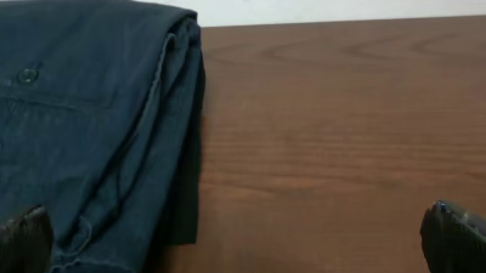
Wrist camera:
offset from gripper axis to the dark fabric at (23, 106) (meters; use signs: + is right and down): [-0.147, 0.060]
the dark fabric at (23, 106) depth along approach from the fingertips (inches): 6.4
